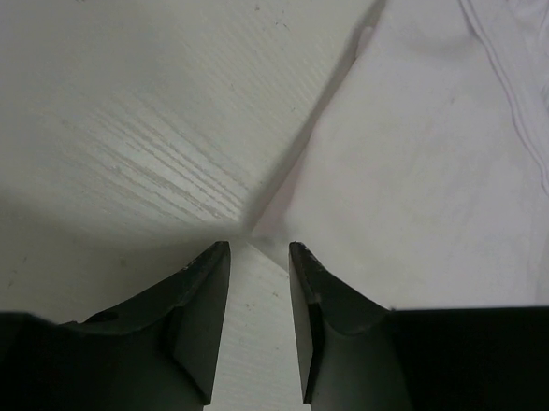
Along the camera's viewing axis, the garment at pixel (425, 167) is 24.0 centimeters out.
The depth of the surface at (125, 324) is 6.7 centimeters.
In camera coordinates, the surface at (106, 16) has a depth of 11.7 centimeters.
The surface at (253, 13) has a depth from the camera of 15.0 centimeters.
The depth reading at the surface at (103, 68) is 11.8 centimeters.
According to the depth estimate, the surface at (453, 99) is 25.1 centimeters from the camera.
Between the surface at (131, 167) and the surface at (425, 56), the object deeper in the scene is the surface at (425, 56).
